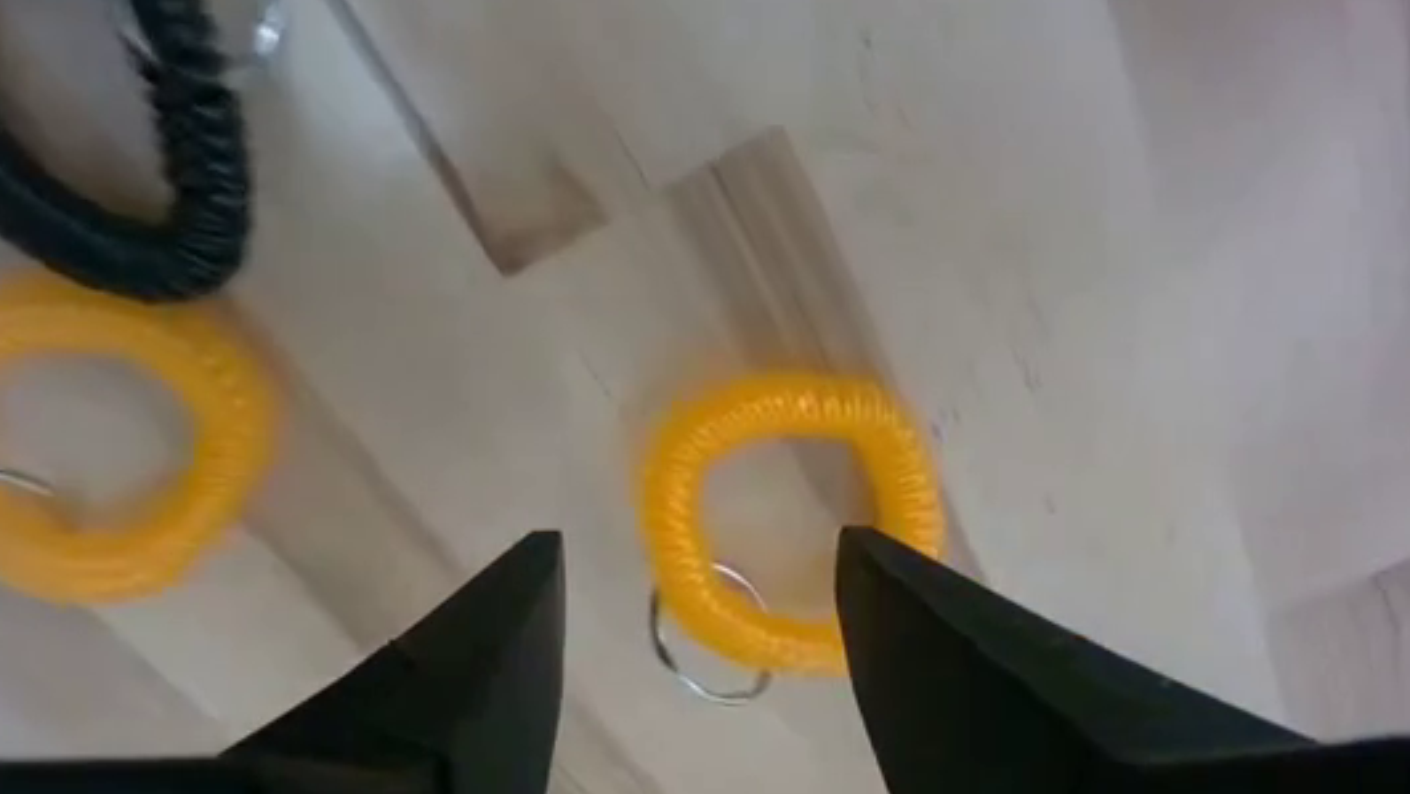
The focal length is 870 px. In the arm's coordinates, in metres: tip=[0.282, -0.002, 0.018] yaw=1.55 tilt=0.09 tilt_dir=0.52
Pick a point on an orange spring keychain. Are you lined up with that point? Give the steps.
Orange spring keychain: pixel (30, 317)
Spot straight below the gripper: (695, 469)
Offset right in the image ~ -0.093 m
Offset up in the image ~ 0.027 m
Image right, in the arm's axes = (cos(yaw), sin(yaw)) = (cos(1.55), sin(1.55)) = (0.021, 1.000)
Image up, in the arm's axes = (-sin(yaw), cos(yaw)) = (-1.000, 0.021)
Move = offset right * image right + offset up * image up = -0.093 * (0.021, 1.000) + 0.027 * (-1.000, 0.021) = (-0.029, -0.092) m
New position = tip + move = (0.282, -0.002) + (-0.029, -0.092) = (0.253, -0.094) m
Distance to move = sqrt((-0.029)**2 + (-0.092)**2) = 0.096 m
Lined up (within 0.02 m)? 0.096 >= 0.02, so no
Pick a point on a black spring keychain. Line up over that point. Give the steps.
Black spring keychain: pixel (157, 261)
Spot straight below the gripper: (695, 469)
Offset right in the image ~ -0.071 m
Offset up in the image ~ 0.036 m
Image right, in the arm's axes = (cos(yaw), sin(yaw)) = (cos(1.55), sin(1.55)) = (0.021, 1.000)
Image up, in the arm's axes = (-sin(yaw), cos(yaw)) = (-1.000, 0.021)
Move = offset right * image right + offset up * image up = -0.071 * (0.021, 1.000) + 0.036 * (-1.000, 0.021) = (-0.037, -0.070) m
New position = tip + move = (0.282, -0.002) + (-0.037, -0.070) = (0.245, -0.072) m
Distance to move = sqrt((-0.037)**2 + (-0.070)**2) = 0.079 m
Lined up to begin with (within 0.02 m)? 0.079 >= 0.02, so no
